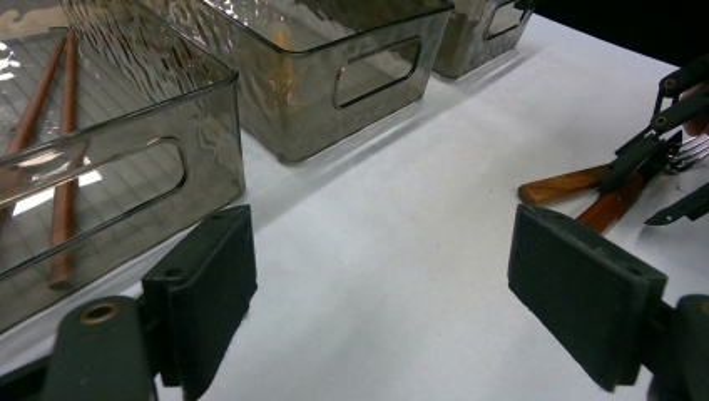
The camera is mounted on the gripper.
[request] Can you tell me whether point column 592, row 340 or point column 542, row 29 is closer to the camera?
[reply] Point column 592, row 340
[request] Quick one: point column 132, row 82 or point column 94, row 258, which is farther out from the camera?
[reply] Point column 132, row 82
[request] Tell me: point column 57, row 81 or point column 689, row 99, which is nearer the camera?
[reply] Point column 689, row 99
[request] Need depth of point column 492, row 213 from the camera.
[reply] 23.2 cm
